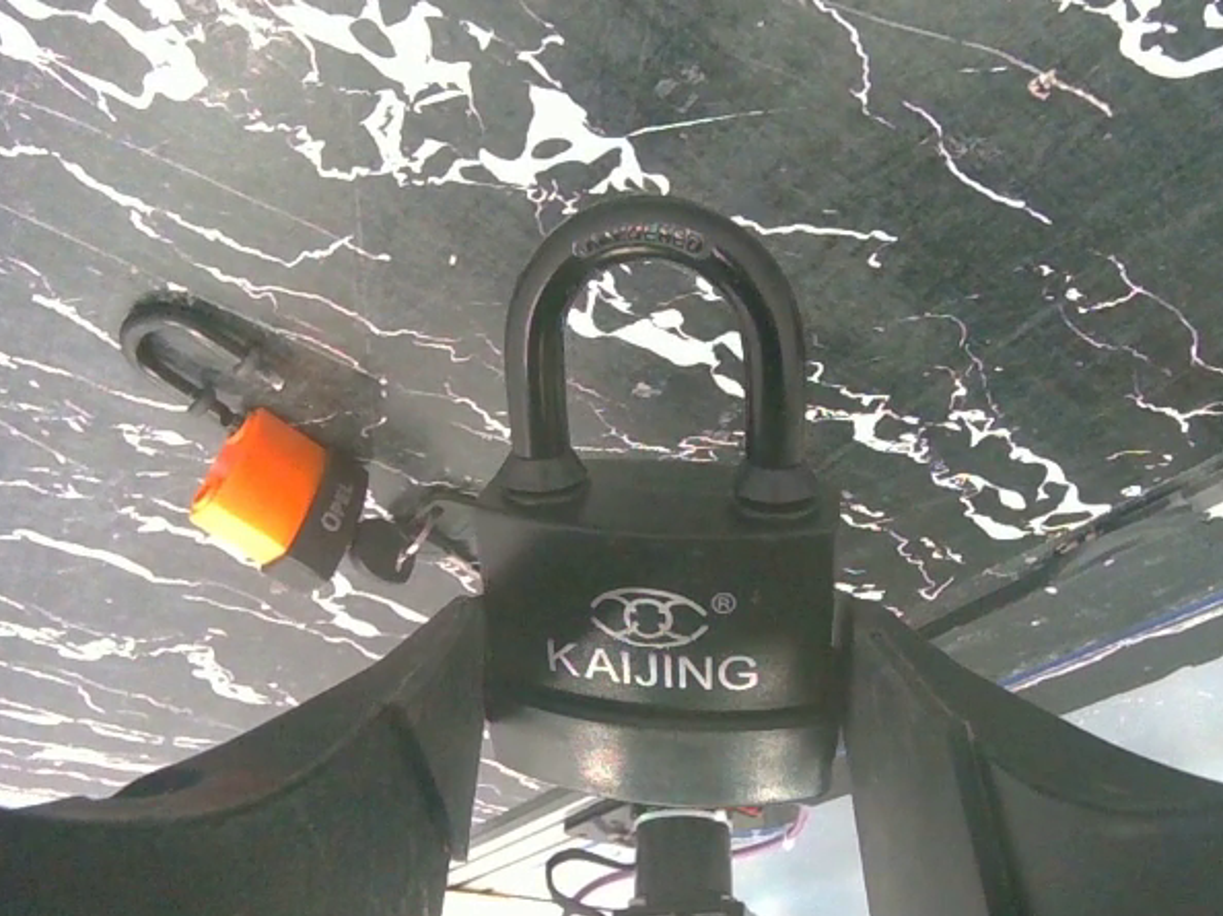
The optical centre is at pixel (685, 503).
> position of the black padlock wrt camera, x right, y down, z forward, units cm?
(-0.3, 2.7, 13.2)
> camera frame is x right, y down, z forward. where is the shackle, in cm?
(-0.7, -3.5, 11.4)
